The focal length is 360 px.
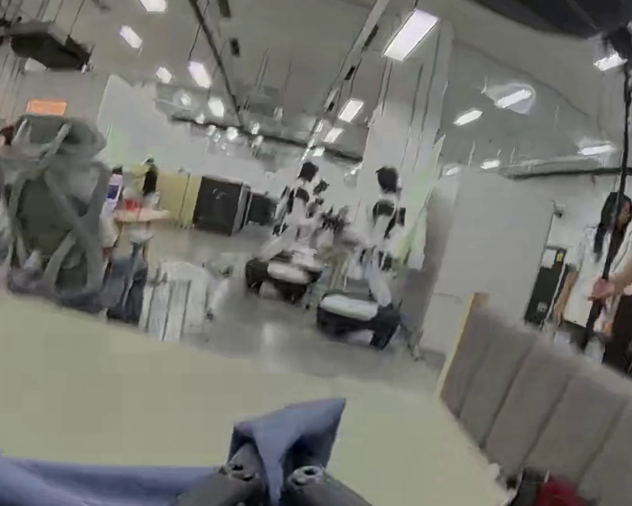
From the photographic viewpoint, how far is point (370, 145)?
228.62 inches

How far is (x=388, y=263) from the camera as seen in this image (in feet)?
10.14

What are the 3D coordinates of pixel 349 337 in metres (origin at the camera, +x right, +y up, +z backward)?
(0.290, -0.707, -2.954)

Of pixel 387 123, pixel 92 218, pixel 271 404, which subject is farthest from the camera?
pixel 387 123

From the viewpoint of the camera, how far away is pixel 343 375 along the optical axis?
2.23 metres

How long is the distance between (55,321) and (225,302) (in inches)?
91.22

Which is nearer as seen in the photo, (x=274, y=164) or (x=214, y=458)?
(x=214, y=458)

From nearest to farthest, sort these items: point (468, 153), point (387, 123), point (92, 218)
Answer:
point (92, 218)
point (387, 123)
point (468, 153)

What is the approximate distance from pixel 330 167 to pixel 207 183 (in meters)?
2.53

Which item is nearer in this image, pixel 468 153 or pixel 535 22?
pixel 535 22

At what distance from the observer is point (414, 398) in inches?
40.95

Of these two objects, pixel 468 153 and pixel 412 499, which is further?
pixel 468 153

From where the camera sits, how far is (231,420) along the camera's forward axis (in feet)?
2.27

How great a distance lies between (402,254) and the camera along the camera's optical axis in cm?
342.7

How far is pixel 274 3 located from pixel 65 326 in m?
6.82

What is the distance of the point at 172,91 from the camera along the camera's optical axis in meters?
6.96

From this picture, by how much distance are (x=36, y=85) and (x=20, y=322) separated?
24.371 ft

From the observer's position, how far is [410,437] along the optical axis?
797mm

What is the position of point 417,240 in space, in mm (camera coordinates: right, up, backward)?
(1031, 142, -3563)

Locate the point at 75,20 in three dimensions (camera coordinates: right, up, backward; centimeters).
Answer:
(-456.6, 483.3, -508.2)

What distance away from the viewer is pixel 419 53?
5.51m

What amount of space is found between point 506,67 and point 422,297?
18.499ft

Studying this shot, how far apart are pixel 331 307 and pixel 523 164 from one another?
660.1cm
